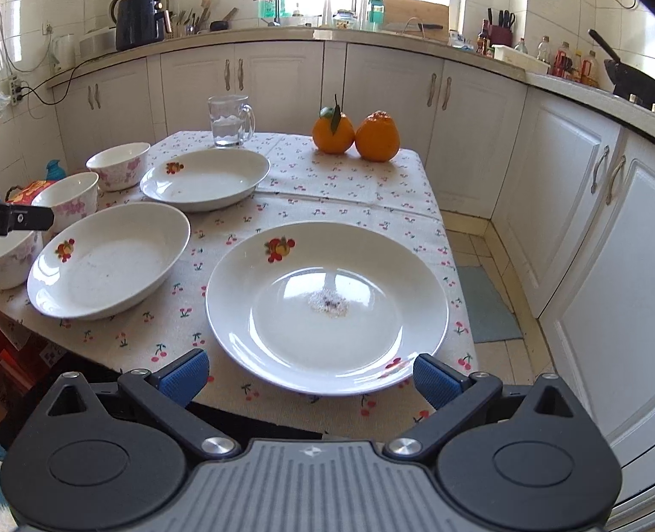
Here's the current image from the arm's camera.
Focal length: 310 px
depth reading for the spot at pixel x=521, y=199 (centimetres): 107
farther from camera (the spot at pixel x=438, y=424 vs the spot at pixel x=162, y=190): spot at pixel x=162, y=190
farther target (the spot at pixel x=264, y=220, the spot at pixel x=236, y=308): spot at pixel x=264, y=220
the spot at pixel x=282, y=67 range from camera (centimetres): 108
